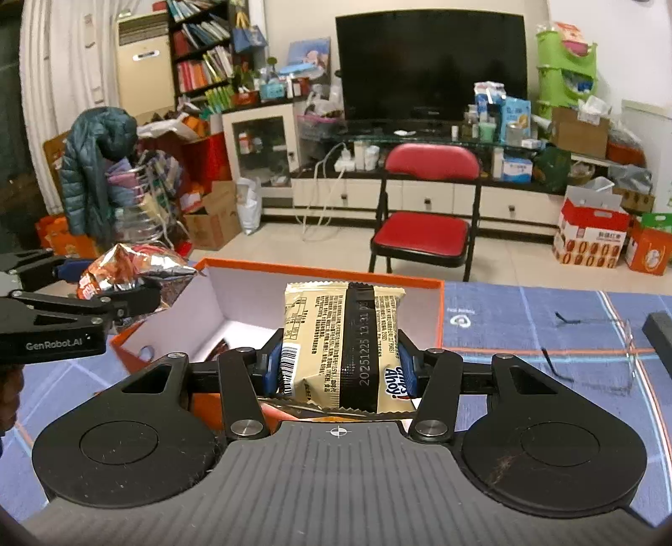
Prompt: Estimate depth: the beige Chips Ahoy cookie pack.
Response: 0.12 m.

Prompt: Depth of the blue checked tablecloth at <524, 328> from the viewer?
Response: 0.35 m.

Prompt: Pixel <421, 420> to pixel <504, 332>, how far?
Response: 0.35 m.

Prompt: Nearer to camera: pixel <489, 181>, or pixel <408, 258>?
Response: Pixel <408, 258>.

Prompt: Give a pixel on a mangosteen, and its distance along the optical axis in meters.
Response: No mangosteen in view.

